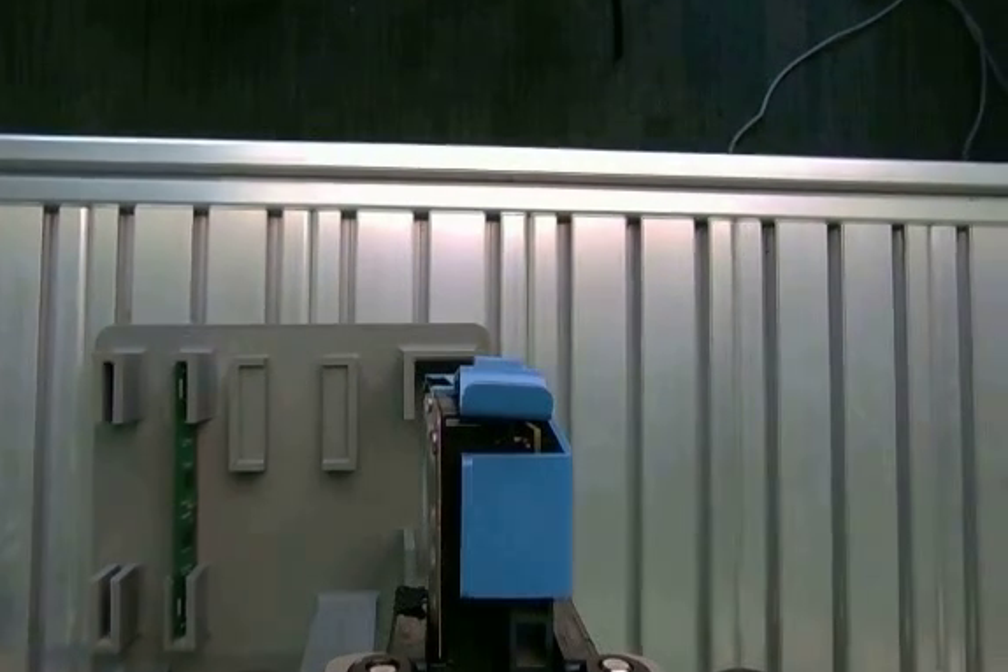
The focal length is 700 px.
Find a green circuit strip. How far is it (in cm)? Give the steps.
Position in the image: (183, 430)
Opposite edges: (185, 364), (185, 634)
Apparent size = 634 - 364 = 270 px
Actual size ≈ 13.3 cm
Depth = focal length · actual size / apparent size = 700 · 13.3 / 270 = 34.5 cm
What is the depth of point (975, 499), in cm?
40.0
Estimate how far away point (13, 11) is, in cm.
118.0
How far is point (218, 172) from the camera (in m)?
0.38
